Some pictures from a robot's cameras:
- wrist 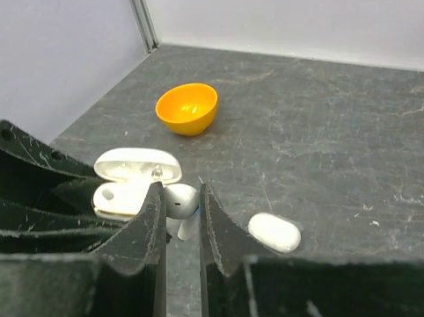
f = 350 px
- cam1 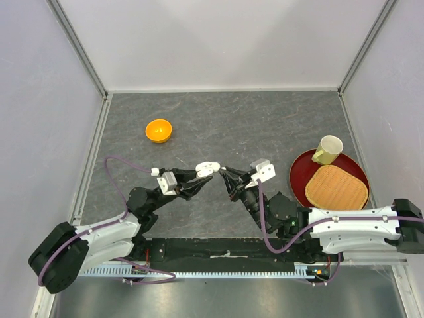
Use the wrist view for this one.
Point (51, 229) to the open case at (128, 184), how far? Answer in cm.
About 5.0 centimetres
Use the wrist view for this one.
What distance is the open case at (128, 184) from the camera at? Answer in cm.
About 20.6 centimetres
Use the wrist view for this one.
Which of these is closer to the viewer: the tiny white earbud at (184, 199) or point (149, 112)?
The tiny white earbud at (184, 199)
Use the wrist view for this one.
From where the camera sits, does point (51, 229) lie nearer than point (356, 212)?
Yep
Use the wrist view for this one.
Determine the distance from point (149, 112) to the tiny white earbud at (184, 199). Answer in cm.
About 58.4 centimetres
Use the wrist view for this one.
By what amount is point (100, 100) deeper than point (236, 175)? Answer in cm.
About 22.9 centimetres
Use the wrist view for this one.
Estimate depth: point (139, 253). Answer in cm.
About 7.9 centimetres
